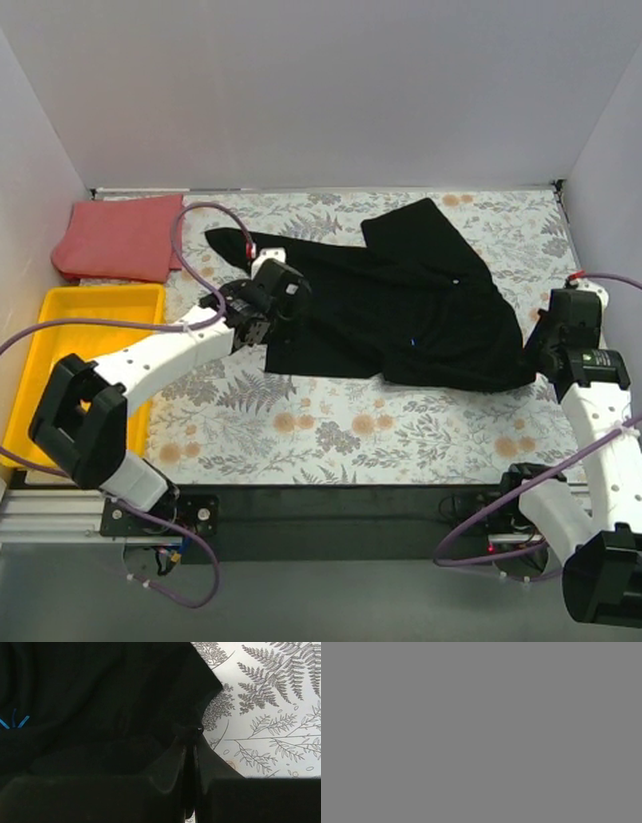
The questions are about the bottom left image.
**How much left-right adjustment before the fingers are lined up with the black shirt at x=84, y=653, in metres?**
0.111 to the left

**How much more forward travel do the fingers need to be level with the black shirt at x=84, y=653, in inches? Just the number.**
4.8

